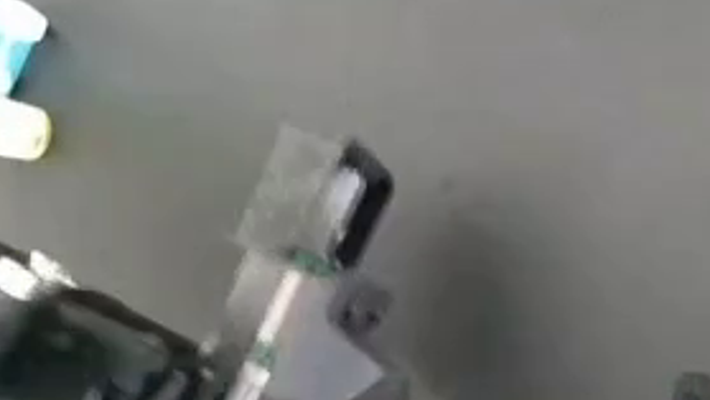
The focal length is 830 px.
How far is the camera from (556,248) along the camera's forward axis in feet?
0.784

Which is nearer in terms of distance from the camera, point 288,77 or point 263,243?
point 263,243

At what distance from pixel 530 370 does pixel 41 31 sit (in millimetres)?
246

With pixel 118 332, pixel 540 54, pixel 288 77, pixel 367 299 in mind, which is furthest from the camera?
pixel 288 77

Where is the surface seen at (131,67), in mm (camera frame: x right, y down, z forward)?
(-86, -51, 340)

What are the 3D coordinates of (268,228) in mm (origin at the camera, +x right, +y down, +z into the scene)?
(-19, 7, 190)

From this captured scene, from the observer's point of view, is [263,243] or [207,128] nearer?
[263,243]

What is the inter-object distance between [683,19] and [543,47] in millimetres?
42

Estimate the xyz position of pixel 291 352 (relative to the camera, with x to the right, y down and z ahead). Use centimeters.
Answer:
(-1.4, 3.5, 18.7)

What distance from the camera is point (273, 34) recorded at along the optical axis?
30.4 cm

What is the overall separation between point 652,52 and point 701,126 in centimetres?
2.6

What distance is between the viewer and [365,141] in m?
0.279

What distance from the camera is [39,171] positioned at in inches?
14.29

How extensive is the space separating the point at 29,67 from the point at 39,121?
0.030 metres

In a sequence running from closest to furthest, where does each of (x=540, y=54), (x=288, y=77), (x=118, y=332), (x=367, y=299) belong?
(x=118, y=332), (x=367, y=299), (x=540, y=54), (x=288, y=77)

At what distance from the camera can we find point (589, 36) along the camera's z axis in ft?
0.790

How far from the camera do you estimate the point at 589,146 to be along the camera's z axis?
0.778 feet

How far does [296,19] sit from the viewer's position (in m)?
0.299

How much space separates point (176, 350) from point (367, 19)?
137 mm

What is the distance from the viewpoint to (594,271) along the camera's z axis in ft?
0.761

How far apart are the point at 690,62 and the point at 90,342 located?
17.1 centimetres

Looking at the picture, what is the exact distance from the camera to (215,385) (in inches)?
7.63
